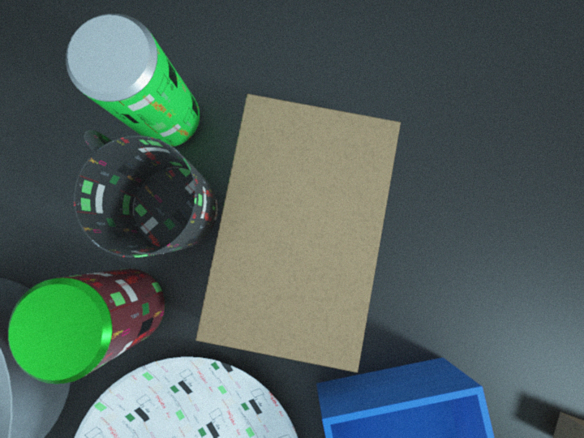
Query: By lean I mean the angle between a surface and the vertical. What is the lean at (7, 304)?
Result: 10°
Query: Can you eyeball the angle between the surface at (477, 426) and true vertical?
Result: 0°
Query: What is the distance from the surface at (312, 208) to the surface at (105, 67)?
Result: 0.187 m
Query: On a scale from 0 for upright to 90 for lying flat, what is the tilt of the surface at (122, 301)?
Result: 0°
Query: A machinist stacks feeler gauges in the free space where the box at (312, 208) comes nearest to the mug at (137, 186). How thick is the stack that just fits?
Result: 0.014 m
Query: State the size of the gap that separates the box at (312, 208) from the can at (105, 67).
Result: 0.055 m
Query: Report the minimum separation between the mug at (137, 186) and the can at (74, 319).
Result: 0.024 m
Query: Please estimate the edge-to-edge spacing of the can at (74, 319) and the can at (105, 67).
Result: 0.129 m
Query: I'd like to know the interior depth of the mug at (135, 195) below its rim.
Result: 0.088 m
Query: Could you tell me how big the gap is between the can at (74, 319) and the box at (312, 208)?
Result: 0.049 m
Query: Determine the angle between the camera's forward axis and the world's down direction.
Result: 5°
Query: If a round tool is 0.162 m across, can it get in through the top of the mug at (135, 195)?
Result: No
